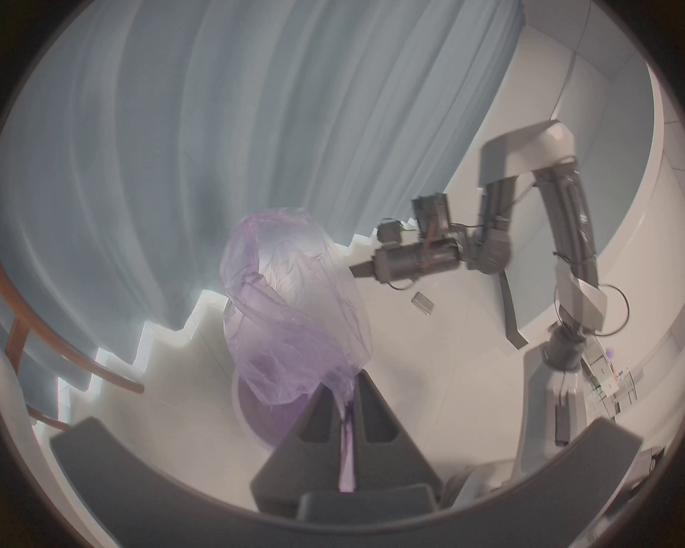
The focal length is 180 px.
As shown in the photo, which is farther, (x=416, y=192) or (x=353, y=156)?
(x=416, y=192)

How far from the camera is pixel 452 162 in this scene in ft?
4.184

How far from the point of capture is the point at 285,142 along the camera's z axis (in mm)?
368

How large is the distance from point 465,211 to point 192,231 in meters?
2.149

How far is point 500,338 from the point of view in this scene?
0.876 metres

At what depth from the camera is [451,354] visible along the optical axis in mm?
685

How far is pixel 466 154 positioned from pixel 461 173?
205mm

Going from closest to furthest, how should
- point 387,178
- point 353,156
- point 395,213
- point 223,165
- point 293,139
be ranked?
point 223,165, point 293,139, point 353,156, point 387,178, point 395,213

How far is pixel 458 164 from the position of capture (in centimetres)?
144.5

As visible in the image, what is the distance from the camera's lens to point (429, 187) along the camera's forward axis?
1263 mm

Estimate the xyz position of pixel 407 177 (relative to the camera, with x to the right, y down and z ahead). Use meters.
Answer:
(0.342, -0.511, 0.873)

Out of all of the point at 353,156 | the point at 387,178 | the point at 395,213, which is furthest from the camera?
the point at 395,213

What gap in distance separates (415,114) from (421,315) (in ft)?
2.755

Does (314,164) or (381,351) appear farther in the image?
(381,351)

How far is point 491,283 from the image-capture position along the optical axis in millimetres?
1344

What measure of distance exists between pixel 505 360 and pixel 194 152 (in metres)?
1.447

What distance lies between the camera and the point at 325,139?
378mm

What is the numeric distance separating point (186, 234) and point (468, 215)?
7.138 ft

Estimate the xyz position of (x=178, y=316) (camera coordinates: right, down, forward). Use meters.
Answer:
(-0.418, 0.106, 0.371)

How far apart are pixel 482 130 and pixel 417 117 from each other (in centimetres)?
142.7

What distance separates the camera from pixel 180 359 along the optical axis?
14.81 inches

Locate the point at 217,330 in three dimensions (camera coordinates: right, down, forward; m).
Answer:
(-0.370, 0.165, 0.474)

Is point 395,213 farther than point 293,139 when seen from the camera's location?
Yes
